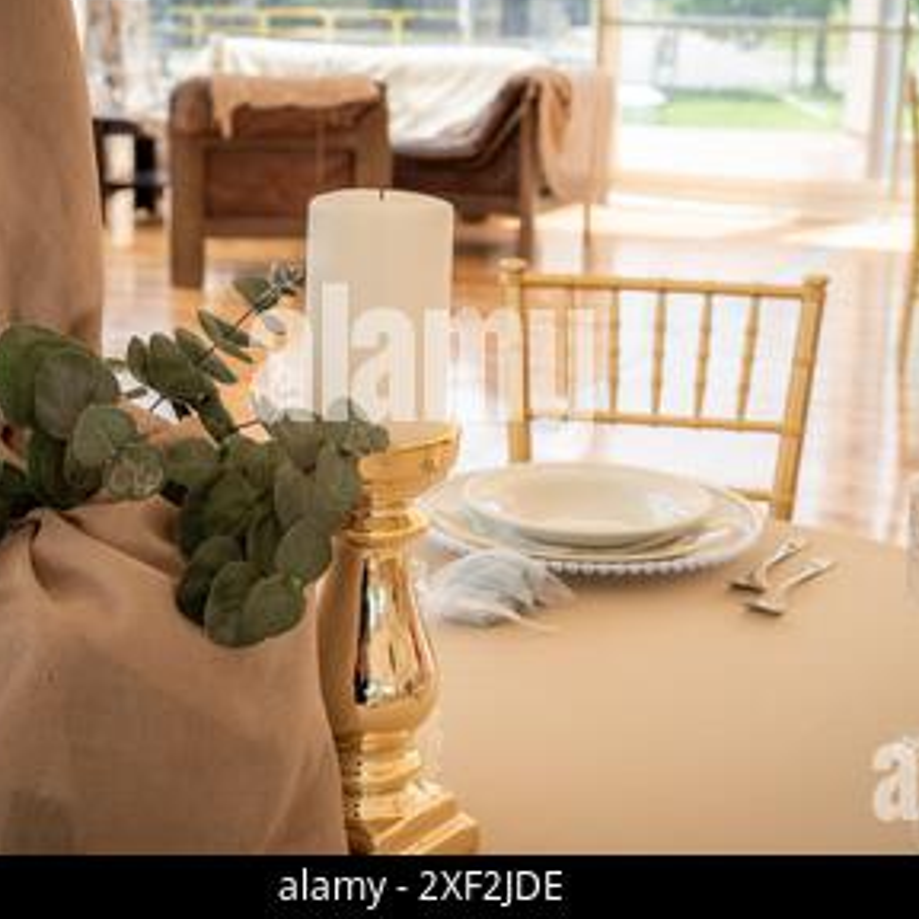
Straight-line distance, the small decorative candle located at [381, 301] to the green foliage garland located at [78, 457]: 24 centimeters.
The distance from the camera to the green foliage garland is 157 centimeters.
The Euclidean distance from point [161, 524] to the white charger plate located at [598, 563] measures 70 centimeters.
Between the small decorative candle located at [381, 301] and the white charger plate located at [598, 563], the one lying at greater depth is the white charger plate.
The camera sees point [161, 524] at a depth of 162 centimeters.
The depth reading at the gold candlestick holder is 176 centimeters.
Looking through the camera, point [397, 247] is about 170 centimeters away.
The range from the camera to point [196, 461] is 161 centimeters.
